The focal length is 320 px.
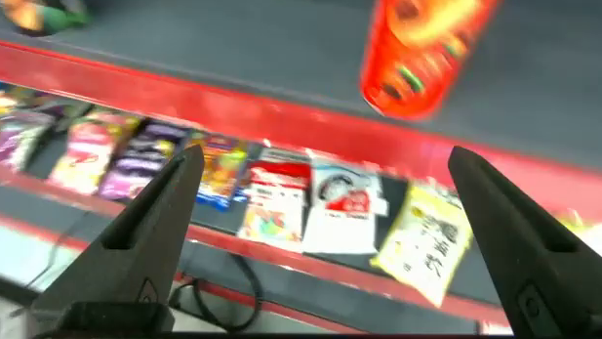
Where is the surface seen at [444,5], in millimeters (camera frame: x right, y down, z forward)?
(76, -87, 169)

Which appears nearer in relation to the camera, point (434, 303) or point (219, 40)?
point (219, 40)

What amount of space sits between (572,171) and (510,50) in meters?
0.13

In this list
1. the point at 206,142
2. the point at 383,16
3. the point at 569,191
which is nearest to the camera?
the point at 383,16

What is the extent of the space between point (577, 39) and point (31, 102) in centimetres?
106.8

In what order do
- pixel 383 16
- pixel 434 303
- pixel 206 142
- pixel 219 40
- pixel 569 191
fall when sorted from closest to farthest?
pixel 383 16, pixel 569 191, pixel 219 40, pixel 434 303, pixel 206 142

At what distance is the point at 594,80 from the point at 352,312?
2.765ft

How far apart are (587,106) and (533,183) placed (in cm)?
8.1

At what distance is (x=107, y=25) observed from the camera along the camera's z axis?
0.31 metres

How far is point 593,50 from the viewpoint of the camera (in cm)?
29.8

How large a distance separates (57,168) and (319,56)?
710 millimetres

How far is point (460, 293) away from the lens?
593 millimetres

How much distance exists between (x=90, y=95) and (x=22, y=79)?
2.95 inches

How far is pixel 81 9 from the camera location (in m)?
0.30

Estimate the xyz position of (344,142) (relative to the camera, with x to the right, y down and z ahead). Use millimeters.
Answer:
(35, -22, 258)

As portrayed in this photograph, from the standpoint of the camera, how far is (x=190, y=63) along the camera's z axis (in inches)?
11.15

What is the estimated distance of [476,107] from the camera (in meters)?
0.25

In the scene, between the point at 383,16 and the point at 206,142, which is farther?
the point at 206,142

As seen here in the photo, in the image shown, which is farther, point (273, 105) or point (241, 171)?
point (241, 171)

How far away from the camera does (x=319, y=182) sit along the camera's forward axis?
0.65 meters

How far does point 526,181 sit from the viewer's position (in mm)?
246

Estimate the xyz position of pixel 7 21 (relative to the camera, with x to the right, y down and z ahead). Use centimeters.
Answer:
(-28.8, -14.5, 31.5)

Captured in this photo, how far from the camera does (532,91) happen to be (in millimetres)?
265
